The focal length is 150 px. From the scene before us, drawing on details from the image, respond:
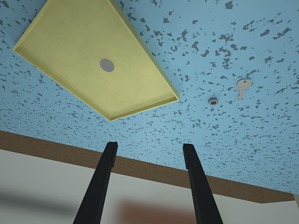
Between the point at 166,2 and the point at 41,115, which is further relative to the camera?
the point at 41,115

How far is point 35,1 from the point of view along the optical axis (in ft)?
0.66

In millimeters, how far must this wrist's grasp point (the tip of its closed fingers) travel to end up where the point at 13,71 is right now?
375

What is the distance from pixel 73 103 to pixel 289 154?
61.1 centimetres

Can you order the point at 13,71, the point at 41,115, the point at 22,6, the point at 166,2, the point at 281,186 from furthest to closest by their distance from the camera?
1. the point at 281,186
2. the point at 41,115
3. the point at 13,71
4. the point at 22,6
5. the point at 166,2

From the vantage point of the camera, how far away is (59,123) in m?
0.48

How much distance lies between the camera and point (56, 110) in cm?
42.1

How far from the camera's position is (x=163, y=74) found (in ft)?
0.84

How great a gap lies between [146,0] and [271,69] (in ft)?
0.69

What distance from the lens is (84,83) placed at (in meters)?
0.31

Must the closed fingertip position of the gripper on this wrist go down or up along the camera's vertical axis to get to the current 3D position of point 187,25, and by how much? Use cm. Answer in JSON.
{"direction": "up", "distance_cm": 14.0}

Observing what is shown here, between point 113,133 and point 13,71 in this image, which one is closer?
point 13,71

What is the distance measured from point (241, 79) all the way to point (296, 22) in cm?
9.1

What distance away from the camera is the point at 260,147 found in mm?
417

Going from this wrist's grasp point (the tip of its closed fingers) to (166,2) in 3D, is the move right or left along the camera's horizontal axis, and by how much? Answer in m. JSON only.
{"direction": "right", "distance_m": 0.020}

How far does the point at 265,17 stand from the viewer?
17.8cm

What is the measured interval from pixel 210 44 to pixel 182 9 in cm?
6.1

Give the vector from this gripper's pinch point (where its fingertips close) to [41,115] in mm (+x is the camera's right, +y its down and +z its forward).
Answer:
(-335, -13, 344)

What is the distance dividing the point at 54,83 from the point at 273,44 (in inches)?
15.71

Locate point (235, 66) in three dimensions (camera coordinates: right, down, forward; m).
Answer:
(0.135, -0.072, 0.234)

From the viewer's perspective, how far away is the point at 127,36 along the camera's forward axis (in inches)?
8.61

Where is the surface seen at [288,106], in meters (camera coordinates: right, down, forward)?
(0.264, -0.010, 0.283)

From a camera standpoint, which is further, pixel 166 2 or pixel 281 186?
pixel 281 186

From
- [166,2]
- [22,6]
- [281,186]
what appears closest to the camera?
[166,2]

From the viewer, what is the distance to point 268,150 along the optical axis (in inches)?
16.66

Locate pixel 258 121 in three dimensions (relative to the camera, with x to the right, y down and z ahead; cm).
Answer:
(24.1, 2.0, 32.9)

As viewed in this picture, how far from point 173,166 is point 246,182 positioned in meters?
0.35
